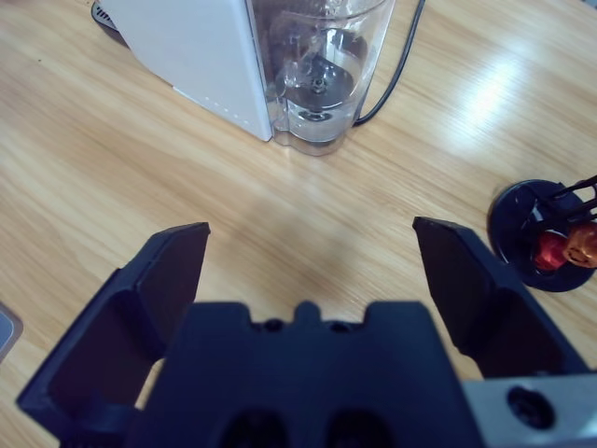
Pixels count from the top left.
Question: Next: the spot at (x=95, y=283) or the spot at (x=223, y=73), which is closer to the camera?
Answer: the spot at (x=223, y=73)

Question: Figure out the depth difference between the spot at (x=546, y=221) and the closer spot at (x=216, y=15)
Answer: ~80 millimeters

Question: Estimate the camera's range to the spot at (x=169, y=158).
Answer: ~286 millimeters

